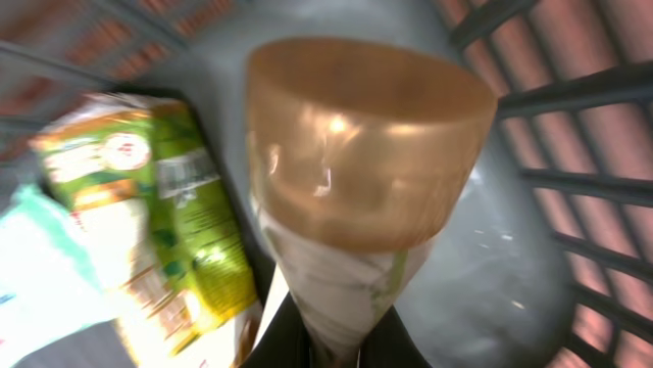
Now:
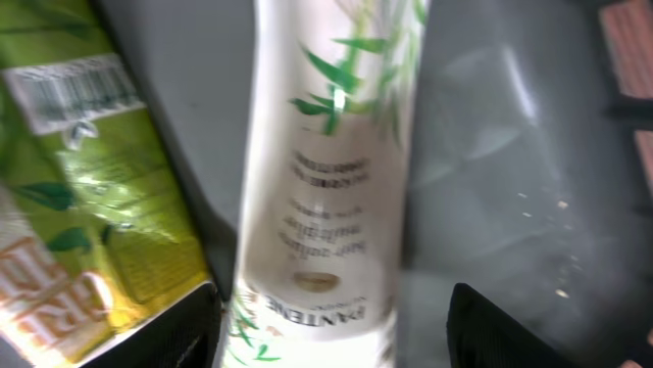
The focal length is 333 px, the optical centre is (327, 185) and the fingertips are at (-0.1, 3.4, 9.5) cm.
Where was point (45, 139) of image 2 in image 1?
[165, 201]
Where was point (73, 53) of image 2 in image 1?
[187, 149]
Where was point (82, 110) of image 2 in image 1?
[187, 183]
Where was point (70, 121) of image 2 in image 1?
[181, 189]
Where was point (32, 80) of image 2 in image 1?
[166, 166]
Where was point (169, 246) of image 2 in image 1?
[234, 274]
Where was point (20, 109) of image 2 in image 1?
[157, 184]
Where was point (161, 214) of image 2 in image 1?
[229, 251]
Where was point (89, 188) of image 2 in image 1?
[187, 233]
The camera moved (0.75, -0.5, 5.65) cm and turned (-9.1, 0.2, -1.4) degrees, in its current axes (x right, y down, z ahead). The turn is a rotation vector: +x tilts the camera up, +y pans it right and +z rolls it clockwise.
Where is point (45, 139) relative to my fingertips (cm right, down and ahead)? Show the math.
Same point in image 1: (165, 201)
Lens distortion: small
Corrected for the turn = (165, 201) rotated by (9.1, -0.2, 1.4) degrees = (163, 144)
Shift in x = 163 - 45 = 118 px
Pixels from centre = 163 - 327 = -164 px
Depth = (focal length * move right - pixels from centre * move ahead) / shift = (333 * 0.75 - (-164) * 5.65) / 118 = (249.75 - (-926.6)) / 118 = 1176.35 / 118 = 10.0 cm
Right of the camera = (x - centre x) * depth / focal length = (45 - 327) * 10.0 / 333 = -8.5 cm
Down from the camera = (y - centre y) * depth / focal length = (139 - 185) * 10.0 / 333 = -1.4 cm
Offset = (right, down, depth) - fingertips = (-8.5, -1.4, 10.0) - (-0.1, 3.4, 9.5) = (-8.4, -4.8, 0.5) cm
If I closed now, would that point be between the fingertips? no
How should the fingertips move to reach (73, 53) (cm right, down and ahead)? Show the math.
Same point in image 1: (187, 149)
Lens distortion: small
Corrected for the turn = (187, 149) rotated by (9.1, -0.2, 1.4) degrees = (183, 90)
Shift in x = 183 - 73 = 110 px
Pixels from centre = 183 - 327 = -144 px
Depth = (focal length * move right - pixels from centre * move ahead) / shift = (333 * 0.75 - (-144) * 5.65) / 110 = (249.75 - (-813.6)) / 110 = 1063.35 / 110 = 9.7 cm
Right of the camera ≈ -7.5 cm
Down from the camera ≈ -3.9 cm
Offset = (right, down, depth) - fingertips = (-7.5, -3.9, 9.7) - (-0.1, 3.4, 9.5) = (-7.4, -7.3, 0.2) cm
If I closed now, would that point be between the fingertips? no
